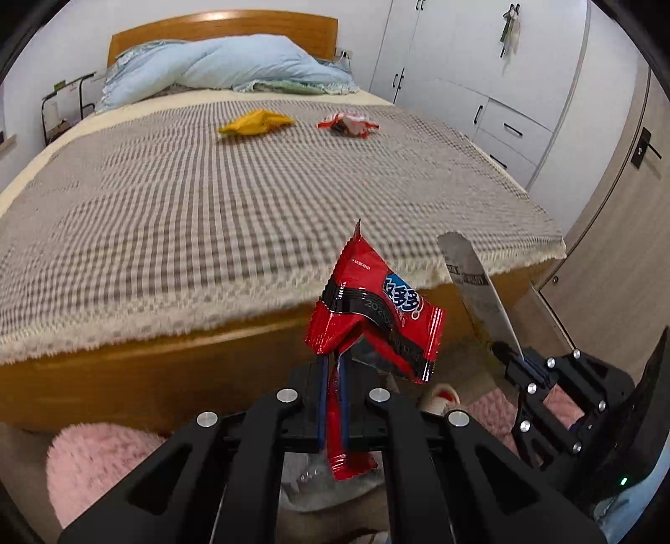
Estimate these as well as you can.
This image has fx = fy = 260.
Query: What's the range from the camera to the bed at (168,201) (cm)? Roughly is fine.
Result: 26 cm
Query: What's nearer the camera in this picture, the red snack wrapper at (373,314) or the yellow wrapper at (256,122)?
Result: The red snack wrapper
Query: What distance separates point (132,308) from the camera (cm)? Roughly is fine.
Result: 17 cm
Query: Distance of the red-and-white wrapper at (348,124) from camera < 100 cm? Yes or no?
Result: Yes
Query: From this vantage point, how far off is point (132,207) (cm)? Roughly is fine.
Result: 24 cm
Query: is point (305,305) nearer to camera compared to point (441,455)
Yes or no?
Result: No
Query: What is the depth value of point (152,204) (cm)? Roughly is fine.
Result: 25 cm
Query: What's the distance to point (121,345) from the camera position (cm)? Roughly is fine.
Result: 17 cm
